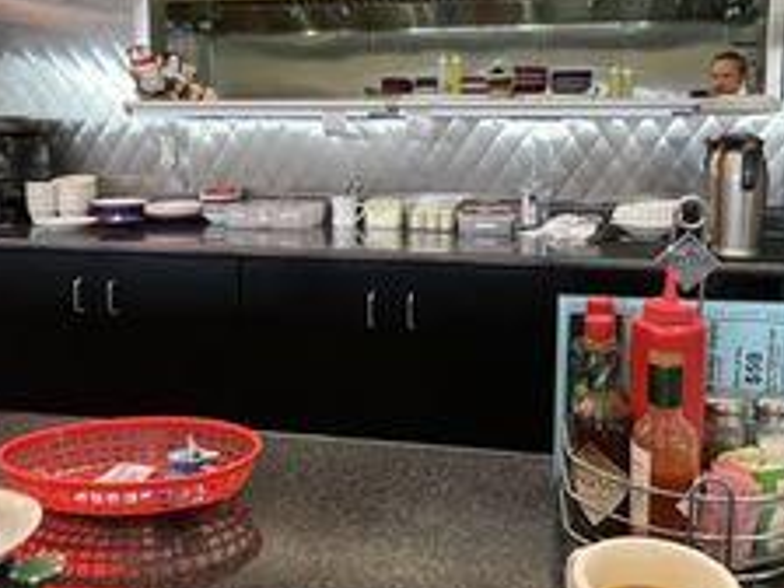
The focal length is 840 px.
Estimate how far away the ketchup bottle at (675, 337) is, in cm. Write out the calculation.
Edge pixels: (666, 270), (703, 439)
Physical size ≈ 16.2 cm
Apparent size = sqrt((703 - 666)^2 + (439 - 270)^2) = 173 px
Depth = focal length * physical size / apparent size = 840 * 16.2 / 173 = 78.7 cm
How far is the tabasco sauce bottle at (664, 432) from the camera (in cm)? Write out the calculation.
Edge pixels: (666, 352), (664, 535)
Physical size ≈ 17.5 cm
Apparent size = sqrt((666 - 664)^2 + (535 - 352)^2) = 183 px
Depth = focal length * physical size / apparent size = 840 * 17.5 / 183 = 80.3 cm
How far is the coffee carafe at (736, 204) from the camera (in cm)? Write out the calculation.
Edge pixels: (736, 131), (736, 260)
Physical size ≈ 36.8 cm
Apparent size = 260 - 131 = 129 px
Depth = focal length * physical size / apparent size = 840 * 36.8 / 129 = 239.6 cm
